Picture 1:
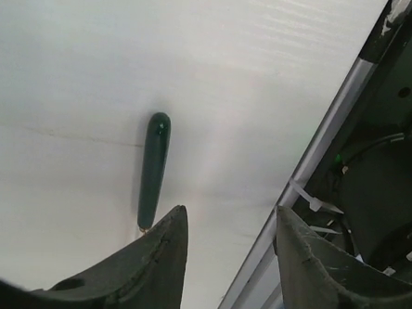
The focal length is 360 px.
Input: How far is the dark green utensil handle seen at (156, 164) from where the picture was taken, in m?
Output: 0.200 m
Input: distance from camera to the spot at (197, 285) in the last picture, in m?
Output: 0.307 m
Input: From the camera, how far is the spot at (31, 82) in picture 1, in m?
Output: 0.176 m
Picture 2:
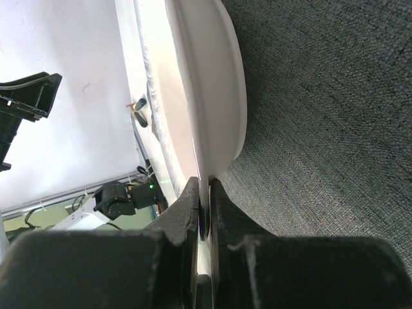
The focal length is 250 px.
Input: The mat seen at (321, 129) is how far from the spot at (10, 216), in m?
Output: 1.114 m
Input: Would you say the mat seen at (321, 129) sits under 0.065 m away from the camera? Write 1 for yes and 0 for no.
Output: 0
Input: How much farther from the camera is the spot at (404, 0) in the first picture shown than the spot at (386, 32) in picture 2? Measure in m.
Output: 0.073 m
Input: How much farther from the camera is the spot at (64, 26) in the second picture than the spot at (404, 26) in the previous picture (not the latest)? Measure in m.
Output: 0.447 m
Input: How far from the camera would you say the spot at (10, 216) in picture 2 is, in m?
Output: 0.893 m
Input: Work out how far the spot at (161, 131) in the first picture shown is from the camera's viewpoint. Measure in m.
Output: 0.186 m
